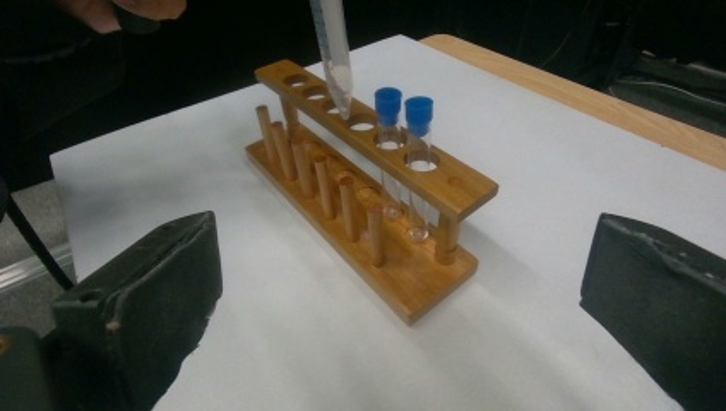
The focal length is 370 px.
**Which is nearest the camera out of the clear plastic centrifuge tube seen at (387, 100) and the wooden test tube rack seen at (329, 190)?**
the clear plastic centrifuge tube

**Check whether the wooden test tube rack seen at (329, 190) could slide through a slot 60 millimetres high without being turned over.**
no

